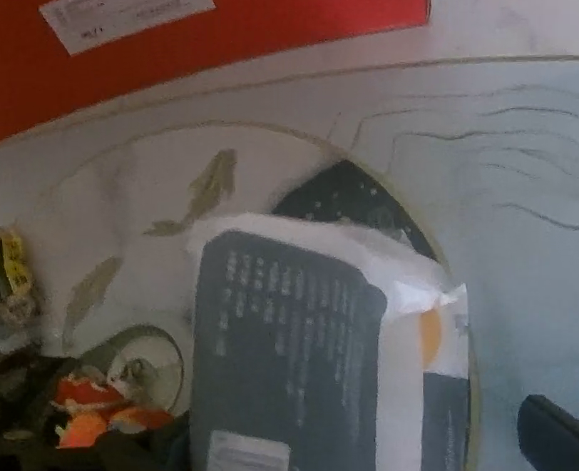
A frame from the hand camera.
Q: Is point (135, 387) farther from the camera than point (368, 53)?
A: Nope.
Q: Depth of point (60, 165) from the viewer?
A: 260 millimetres from the camera.
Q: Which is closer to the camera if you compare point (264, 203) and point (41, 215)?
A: Point (264, 203), by the look of it.
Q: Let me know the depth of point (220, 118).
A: About 243 millimetres.
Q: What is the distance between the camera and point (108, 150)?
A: The depth is 255 millimetres.
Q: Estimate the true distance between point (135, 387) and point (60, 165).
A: Around 143 millimetres.
